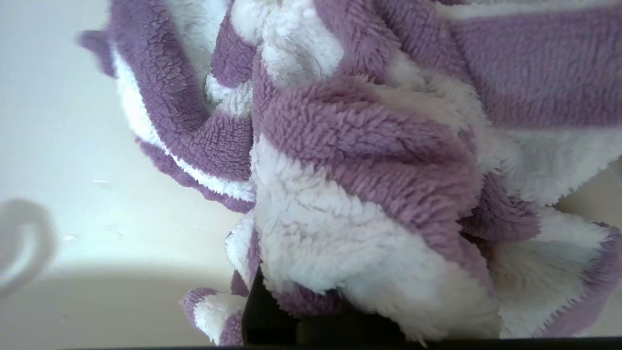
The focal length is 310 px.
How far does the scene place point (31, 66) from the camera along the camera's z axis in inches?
5.39

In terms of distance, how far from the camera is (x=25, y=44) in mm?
133
